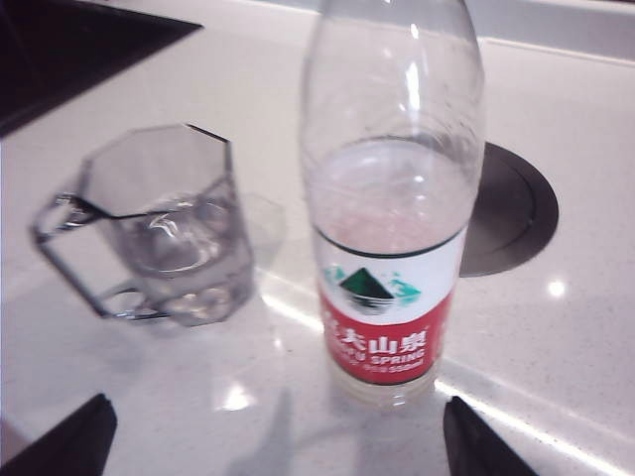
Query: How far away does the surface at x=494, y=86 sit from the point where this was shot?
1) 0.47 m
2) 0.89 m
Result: 1
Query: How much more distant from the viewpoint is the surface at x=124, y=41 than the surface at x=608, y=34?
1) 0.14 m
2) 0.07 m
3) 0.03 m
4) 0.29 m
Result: 1
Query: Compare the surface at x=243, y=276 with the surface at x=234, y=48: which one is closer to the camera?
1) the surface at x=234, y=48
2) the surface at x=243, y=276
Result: 2
